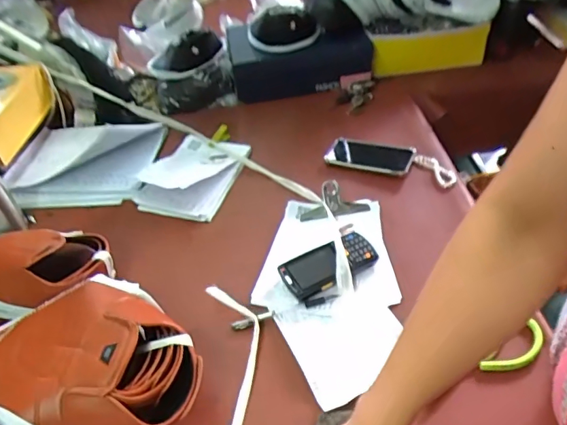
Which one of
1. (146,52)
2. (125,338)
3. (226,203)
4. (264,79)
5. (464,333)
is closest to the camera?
(464,333)

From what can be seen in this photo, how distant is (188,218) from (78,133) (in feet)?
1.357

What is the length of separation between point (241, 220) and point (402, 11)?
0.694 meters

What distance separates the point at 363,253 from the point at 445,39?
0.736 metres

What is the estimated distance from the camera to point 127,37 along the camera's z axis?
49.49 inches

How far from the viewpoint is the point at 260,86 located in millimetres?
1125

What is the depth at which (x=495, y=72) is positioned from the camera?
3.970 ft

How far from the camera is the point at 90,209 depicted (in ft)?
3.078

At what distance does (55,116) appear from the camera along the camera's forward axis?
1.107 meters

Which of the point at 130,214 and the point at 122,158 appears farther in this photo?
the point at 122,158

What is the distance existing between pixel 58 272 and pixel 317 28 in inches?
31.39

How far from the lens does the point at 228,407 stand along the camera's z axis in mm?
613

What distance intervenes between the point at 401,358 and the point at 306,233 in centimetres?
39.6

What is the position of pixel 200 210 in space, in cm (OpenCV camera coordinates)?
(-15.0, -0.4, 85.2)

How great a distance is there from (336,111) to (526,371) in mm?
687

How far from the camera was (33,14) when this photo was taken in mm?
1566

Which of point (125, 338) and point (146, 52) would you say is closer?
point (125, 338)

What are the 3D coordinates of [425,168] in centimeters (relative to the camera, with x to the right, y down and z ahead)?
(26.7, -8.2, 88.2)

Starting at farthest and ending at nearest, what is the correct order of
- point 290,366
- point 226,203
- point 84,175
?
point 84,175 → point 226,203 → point 290,366

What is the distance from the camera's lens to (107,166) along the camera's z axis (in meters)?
1.002

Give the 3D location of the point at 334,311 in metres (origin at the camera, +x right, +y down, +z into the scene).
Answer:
(0.072, 0.142, 0.669)

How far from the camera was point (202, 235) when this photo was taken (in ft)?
2.829

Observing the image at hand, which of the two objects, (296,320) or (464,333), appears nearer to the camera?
(464,333)
